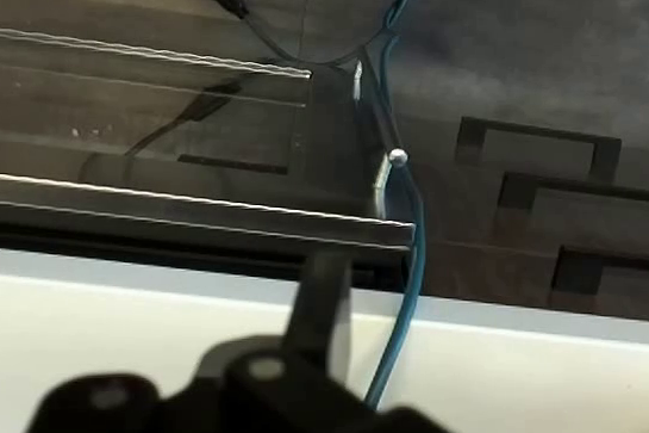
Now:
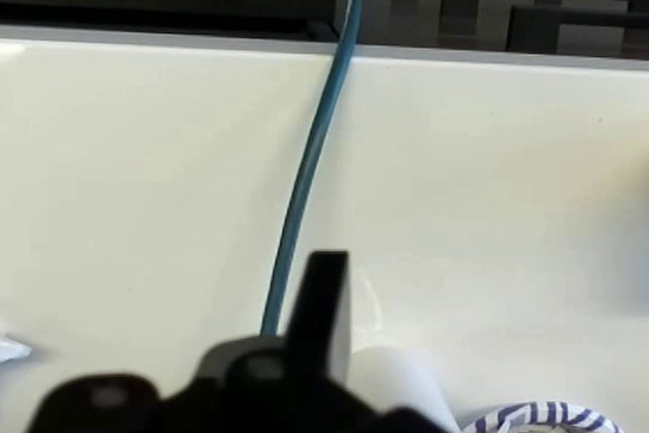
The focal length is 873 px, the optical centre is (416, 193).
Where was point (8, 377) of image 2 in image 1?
out of view
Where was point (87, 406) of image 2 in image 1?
on the gripper
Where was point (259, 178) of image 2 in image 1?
hidden
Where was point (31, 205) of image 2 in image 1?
hidden
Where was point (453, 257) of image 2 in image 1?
out of view
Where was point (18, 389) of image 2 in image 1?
out of view
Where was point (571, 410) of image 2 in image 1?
out of view
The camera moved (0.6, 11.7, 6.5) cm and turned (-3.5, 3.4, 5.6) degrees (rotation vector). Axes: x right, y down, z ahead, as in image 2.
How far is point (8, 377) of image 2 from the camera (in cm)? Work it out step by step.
Match in image 1: out of view, so can't triangulate
Depth ≈ 48.3 cm
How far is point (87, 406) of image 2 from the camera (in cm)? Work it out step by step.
Match in image 1: it moves with the camera, so can't triangulate
Depth ≈ 10.4 cm
